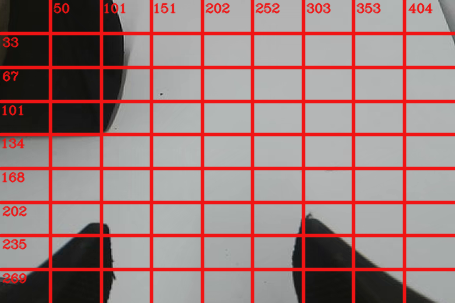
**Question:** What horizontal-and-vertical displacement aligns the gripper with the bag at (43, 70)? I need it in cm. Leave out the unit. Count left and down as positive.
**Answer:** [14.7, -1.0]

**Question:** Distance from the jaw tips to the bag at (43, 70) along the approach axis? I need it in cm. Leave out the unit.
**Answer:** 27.7

